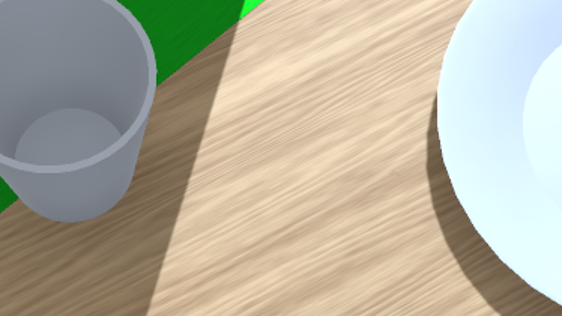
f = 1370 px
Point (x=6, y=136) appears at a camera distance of 60.3 cm.
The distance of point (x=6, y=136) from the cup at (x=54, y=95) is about 2.9 cm.
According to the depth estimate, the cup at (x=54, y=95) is 61.5 cm from the camera.
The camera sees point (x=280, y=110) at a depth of 63.9 cm.
